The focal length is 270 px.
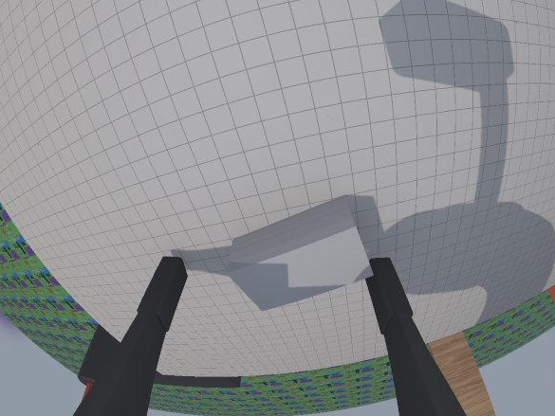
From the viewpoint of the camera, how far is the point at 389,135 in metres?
0.094

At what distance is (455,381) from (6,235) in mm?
3167

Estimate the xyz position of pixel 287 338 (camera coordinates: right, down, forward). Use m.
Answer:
(0.007, 0.094, 0.175)

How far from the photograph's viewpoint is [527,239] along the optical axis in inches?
5.04

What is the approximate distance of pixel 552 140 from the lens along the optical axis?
0.088m

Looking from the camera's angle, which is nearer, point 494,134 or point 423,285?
point 494,134

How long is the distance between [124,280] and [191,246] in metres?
0.061

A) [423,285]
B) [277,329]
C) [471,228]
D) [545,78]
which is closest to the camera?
[545,78]

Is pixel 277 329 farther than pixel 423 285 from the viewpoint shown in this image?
Yes

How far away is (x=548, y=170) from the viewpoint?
0.098 meters

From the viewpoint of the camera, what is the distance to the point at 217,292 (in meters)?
0.144

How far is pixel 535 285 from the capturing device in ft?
0.542

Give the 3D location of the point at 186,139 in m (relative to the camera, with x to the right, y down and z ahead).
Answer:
(-0.035, -0.026, 0.095)

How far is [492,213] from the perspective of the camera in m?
0.115

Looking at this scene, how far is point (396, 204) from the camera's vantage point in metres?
0.111

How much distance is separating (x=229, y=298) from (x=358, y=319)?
0.087 m

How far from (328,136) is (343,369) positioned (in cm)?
267.1

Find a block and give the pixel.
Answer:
(300, 256)
